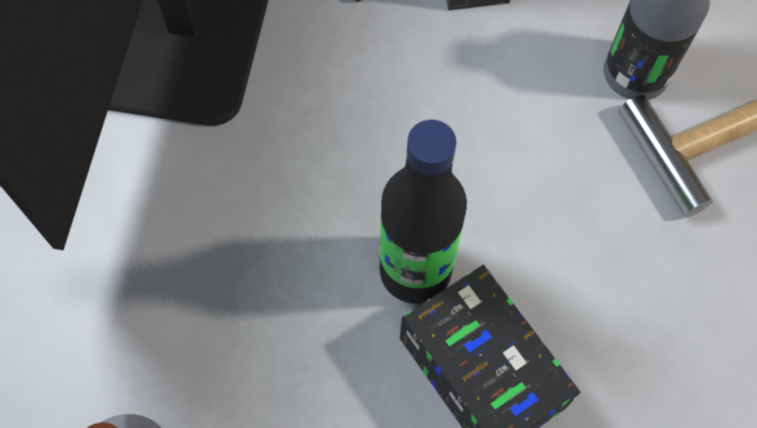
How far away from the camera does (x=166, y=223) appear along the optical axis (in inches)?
32.27

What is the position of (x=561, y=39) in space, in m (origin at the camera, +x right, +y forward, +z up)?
(0.169, 0.894, 0.160)

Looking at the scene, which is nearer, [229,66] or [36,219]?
[36,219]

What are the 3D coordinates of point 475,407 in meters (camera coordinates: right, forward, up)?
(0.070, 0.700, -0.140)

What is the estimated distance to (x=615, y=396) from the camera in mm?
765

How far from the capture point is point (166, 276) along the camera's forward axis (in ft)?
2.63

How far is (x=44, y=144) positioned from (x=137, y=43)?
0.25 m

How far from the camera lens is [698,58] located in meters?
0.89

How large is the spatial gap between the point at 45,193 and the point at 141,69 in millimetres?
232

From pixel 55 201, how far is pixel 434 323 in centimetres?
28.6

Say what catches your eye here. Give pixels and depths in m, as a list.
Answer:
- box (486,357): 0.715 m

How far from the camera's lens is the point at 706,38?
0.90 metres

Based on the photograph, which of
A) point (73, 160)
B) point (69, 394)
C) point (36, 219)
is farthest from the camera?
point (69, 394)

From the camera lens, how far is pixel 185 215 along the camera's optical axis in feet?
2.70

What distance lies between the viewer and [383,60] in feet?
2.90

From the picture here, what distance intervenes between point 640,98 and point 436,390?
12.17 inches

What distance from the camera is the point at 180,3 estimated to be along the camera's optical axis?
32.80 inches

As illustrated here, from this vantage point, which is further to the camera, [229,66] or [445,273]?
[229,66]
